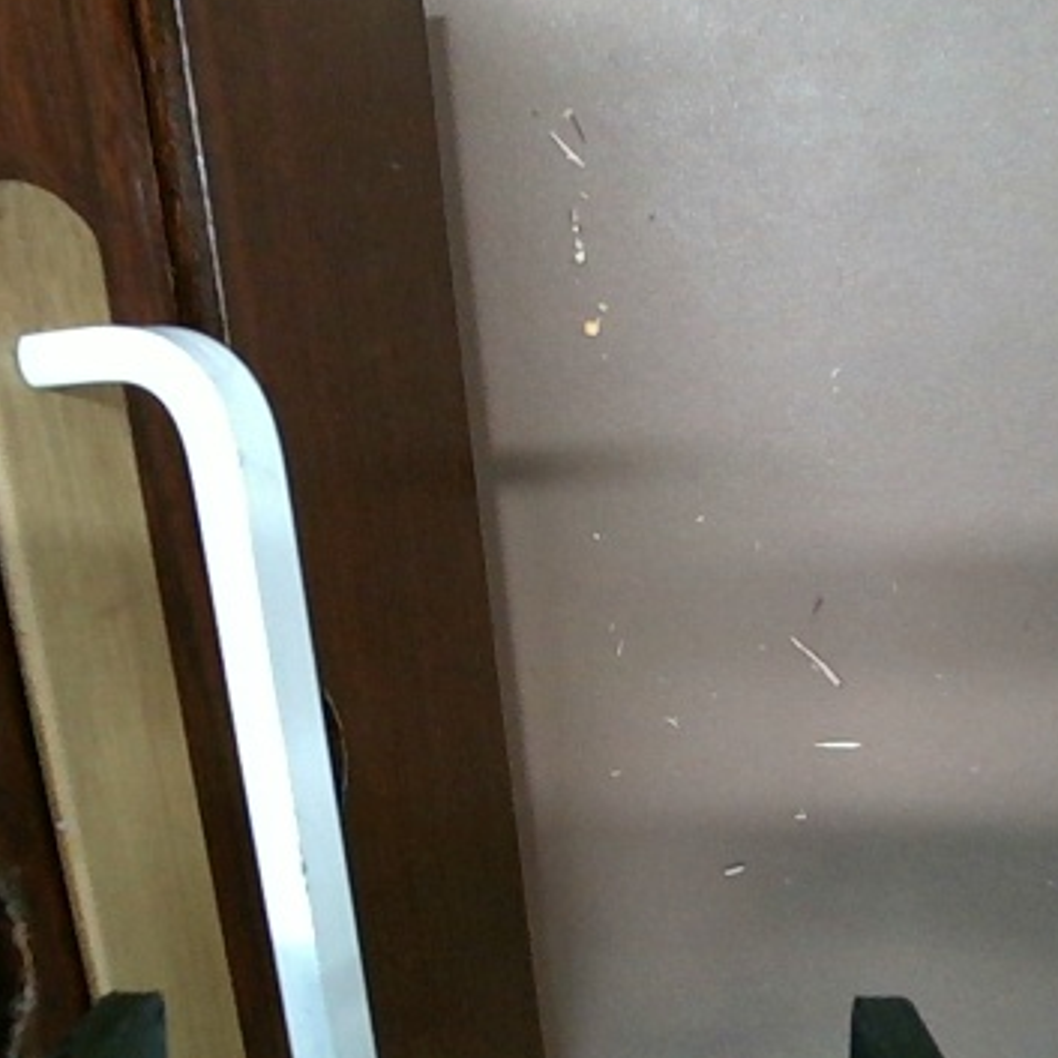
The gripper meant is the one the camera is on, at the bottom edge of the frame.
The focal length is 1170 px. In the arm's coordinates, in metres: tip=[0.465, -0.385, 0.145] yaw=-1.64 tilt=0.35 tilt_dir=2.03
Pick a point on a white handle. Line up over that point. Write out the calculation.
White handle: pixel (208, 394)
Going straight down, the gripper lands at: (719, 676)
Error right in the image ≈ -0.039 m
Error up in the image ≈ 0.089 m
Image right, in the arm's axes = (cos(yaw), sin(yaw)) = (cos(-1.64), sin(-1.64)) = (-0.069, -0.998)
Image up, in the arm's axes = (-sin(yaw), cos(yaw)) = (0.998, -0.069)
Move = error right · image right + error up · image up = -0.039 · (-0.069, -0.998) + 0.089 · (0.998, -0.069) = (0.092, 0.033) m
Target = tip + move = (0.465, -0.385) + (0.092, 0.033) = (0.557, -0.352) m
Length of the move = √(0.092² + 0.033²) = 0.098 m
Lined up already (within 0.02 m)? 0.098 ≥ 0.02, so no
